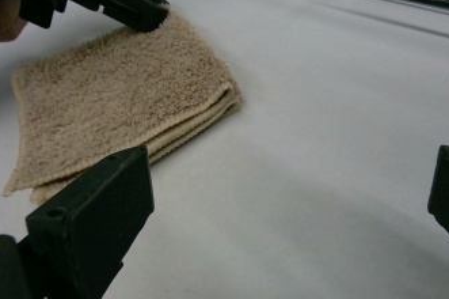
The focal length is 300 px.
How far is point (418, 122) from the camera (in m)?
0.145
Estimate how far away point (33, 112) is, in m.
0.188
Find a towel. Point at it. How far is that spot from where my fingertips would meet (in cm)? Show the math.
Where the fingertips would meet: at (285, 152), depth ≈ 11.2 cm
Towel: at (111, 89), depth ≈ 18.7 cm
Forward = object depth - fingertip depth = 18.7 - 11.2 = 7.5 cm
Right of the fingertips ≈ -10.5 cm
Down from the fingertips ≈ -3.6 cm
Total distance = sqrt(forward^2 + right^2 + down^2) = sqrt(7.5^2 + (-10.5)^2 + (-3.6)^2) = 13.4 cm
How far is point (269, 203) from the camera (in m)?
0.139
